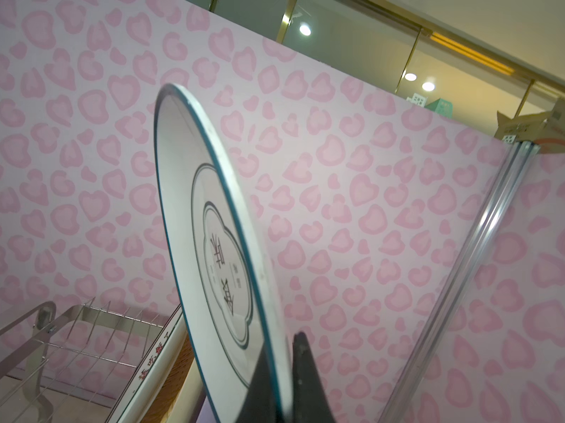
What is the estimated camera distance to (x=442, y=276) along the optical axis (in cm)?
61.1

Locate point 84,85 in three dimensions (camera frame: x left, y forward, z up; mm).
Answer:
(455, 546, 272)

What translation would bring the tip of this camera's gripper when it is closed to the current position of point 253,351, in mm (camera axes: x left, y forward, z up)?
(15, 35, -20)

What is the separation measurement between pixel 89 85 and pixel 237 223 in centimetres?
70.5

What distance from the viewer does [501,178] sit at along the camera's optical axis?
559mm

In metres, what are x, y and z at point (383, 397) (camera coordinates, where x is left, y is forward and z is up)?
(-0.282, 0.658, -0.488)

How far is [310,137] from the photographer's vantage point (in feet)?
1.88

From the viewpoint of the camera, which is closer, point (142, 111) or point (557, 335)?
point (557, 335)

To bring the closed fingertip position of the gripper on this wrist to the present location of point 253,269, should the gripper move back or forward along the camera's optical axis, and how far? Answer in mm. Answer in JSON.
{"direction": "back", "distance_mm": 35}

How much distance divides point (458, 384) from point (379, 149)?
1.744 feet

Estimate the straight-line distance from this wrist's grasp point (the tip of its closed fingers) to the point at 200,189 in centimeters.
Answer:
9.2

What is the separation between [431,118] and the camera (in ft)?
1.85

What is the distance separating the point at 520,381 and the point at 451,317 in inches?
6.59

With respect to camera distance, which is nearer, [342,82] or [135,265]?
[342,82]

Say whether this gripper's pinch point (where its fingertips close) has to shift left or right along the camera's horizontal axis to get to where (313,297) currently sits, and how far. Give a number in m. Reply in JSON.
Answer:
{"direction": "right", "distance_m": 0.081}

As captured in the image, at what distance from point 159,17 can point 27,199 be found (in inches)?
20.17

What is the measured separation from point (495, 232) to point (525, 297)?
0.492 feet

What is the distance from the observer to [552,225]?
1.521 ft

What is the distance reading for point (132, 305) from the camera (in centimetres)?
61.4

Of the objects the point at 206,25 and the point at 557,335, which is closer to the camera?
the point at 557,335

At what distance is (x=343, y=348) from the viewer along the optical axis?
63.9cm

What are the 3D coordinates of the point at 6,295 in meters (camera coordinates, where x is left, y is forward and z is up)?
(0.703, 0.601, -0.201)

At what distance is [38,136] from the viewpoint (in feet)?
1.82

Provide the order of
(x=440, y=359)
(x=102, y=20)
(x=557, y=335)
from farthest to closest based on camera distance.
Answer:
(x=440, y=359) → (x=102, y=20) → (x=557, y=335)

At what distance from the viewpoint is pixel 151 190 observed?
581 mm

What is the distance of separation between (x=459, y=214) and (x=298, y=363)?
680mm

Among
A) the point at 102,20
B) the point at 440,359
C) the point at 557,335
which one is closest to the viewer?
the point at 557,335
